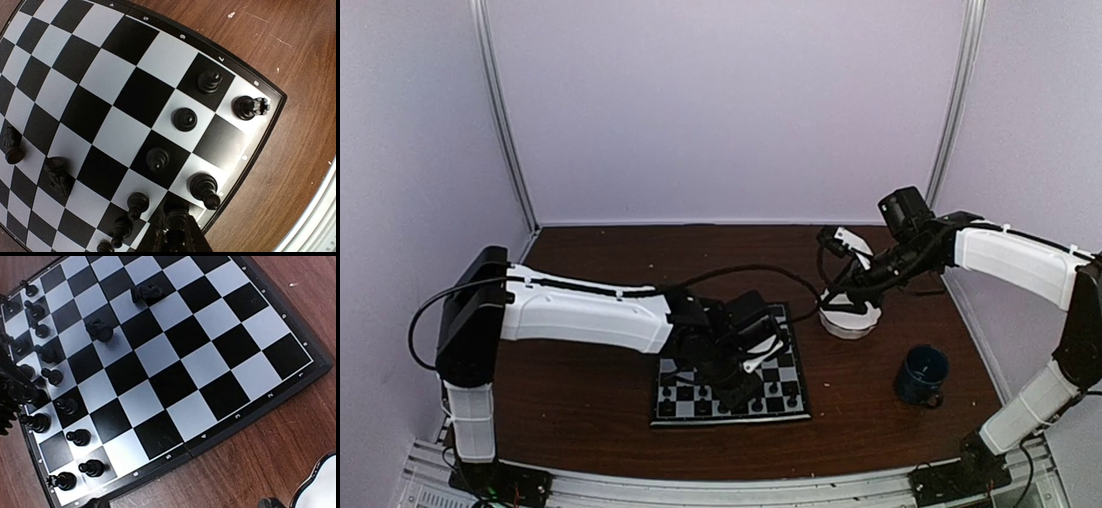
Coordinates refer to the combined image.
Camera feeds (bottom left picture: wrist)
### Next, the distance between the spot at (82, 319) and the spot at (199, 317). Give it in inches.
About 4.7 in.

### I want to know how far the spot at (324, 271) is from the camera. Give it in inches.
About 10.6 in.

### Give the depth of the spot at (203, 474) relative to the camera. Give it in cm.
About 24.8 cm.

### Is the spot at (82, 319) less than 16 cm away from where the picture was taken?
No.

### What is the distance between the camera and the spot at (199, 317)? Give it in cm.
About 26.8 cm.

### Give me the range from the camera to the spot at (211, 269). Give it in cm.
About 27.9 cm.

